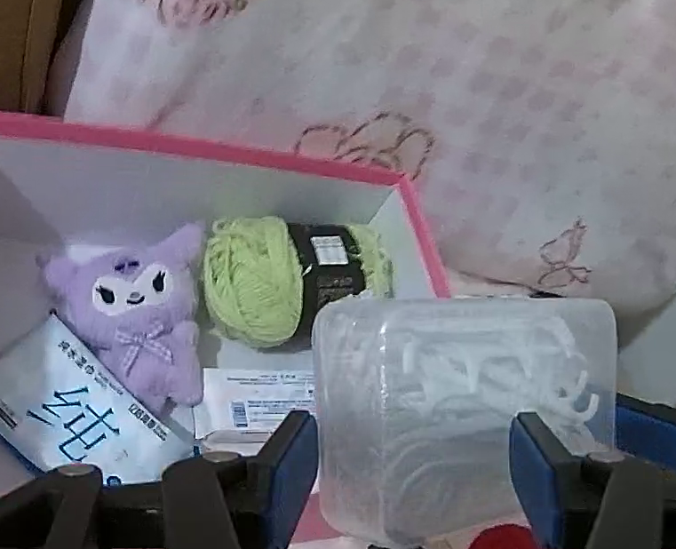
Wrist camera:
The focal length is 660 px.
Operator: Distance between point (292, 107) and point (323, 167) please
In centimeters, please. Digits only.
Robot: 4.1
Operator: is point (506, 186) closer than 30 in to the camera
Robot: Yes
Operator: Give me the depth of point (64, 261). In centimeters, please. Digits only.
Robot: 36.4
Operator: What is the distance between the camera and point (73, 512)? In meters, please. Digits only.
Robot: 0.080
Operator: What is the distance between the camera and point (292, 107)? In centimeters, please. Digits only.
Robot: 38.0
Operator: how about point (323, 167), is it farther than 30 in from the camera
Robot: No
